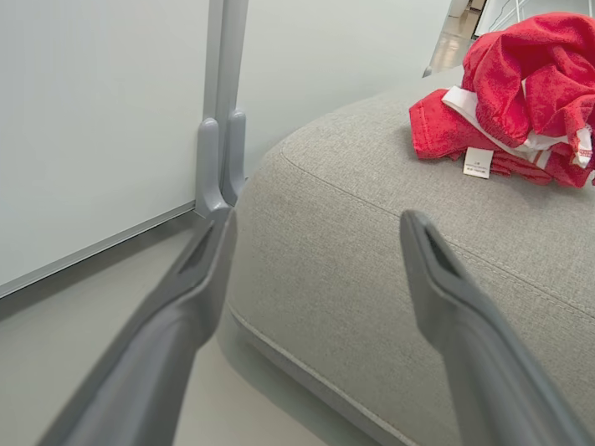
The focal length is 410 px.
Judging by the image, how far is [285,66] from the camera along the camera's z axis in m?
0.78

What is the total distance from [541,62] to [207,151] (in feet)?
1.67

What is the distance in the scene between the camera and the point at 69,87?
1.546ft

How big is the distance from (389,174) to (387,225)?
0.06 m

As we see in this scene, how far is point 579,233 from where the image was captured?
35.1cm

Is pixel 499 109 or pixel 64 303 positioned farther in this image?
pixel 64 303

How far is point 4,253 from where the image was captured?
0.51 meters

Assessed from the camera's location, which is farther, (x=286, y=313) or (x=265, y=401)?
(x=265, y=401)

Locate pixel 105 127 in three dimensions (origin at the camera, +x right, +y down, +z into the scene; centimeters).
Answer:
(-25.3, -12.6, 53.3)

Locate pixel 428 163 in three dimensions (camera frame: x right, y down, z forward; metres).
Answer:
(0.133, -0.061, 0.410)

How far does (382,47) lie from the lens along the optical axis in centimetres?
105.1

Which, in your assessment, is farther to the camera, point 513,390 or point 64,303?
point 64,303

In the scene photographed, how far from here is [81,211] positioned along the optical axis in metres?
0.57

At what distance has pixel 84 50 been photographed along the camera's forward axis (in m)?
0.46

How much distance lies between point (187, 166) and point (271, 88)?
23.0 cm

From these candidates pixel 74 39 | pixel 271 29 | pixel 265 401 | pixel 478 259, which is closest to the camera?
pixel 478 259

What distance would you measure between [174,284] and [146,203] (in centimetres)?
61.8

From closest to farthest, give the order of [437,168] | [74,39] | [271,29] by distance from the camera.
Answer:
[437,168] → [74,39] → [271,29]

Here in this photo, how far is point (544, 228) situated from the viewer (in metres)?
0.35

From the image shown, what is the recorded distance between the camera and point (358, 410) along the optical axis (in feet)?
1.49

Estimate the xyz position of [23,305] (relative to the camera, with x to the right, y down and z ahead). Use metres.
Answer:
(-0.395, 0.119, 0.595)

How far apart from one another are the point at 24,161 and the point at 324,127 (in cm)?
35.2

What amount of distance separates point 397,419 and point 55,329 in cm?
46.6
